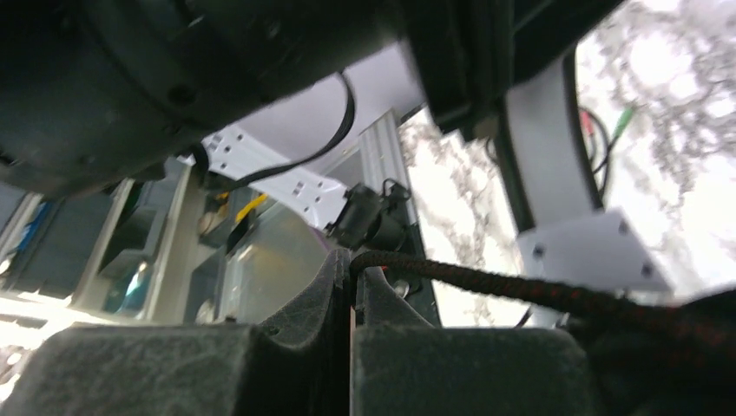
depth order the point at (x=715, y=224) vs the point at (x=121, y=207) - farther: the point at (x=121, y=207)
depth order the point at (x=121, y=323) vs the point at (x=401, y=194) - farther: the point at (x=121, y=323)
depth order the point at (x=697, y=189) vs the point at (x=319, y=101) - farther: the point at (x=319, y=101)
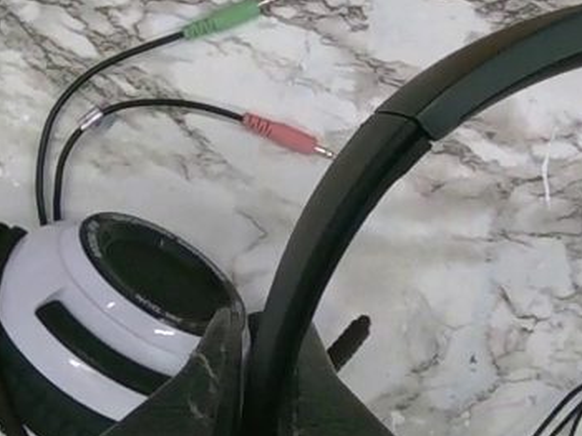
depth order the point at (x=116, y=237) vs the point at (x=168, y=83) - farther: the point at (x=168, y=83)
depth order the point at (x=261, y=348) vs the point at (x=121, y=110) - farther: the point at (x=121, y=110)
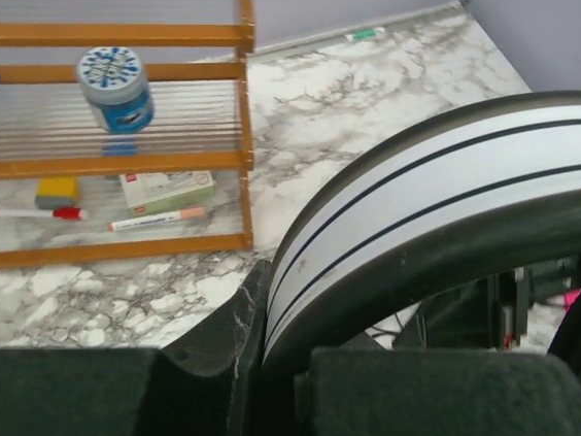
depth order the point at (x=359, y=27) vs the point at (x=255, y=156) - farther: the point at (x=359, y=27)
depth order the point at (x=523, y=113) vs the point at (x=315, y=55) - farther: the point at (x=315, y=55)
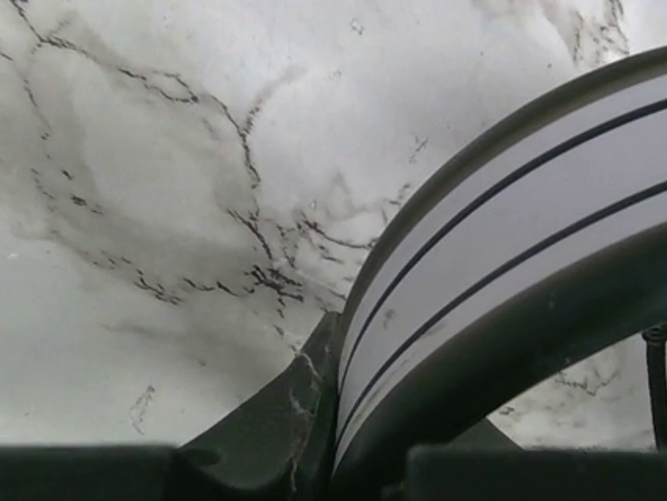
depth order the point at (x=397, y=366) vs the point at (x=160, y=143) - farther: the point at (x=160, y=143)
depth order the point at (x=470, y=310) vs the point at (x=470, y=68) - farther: the point at (x=470, y=68)
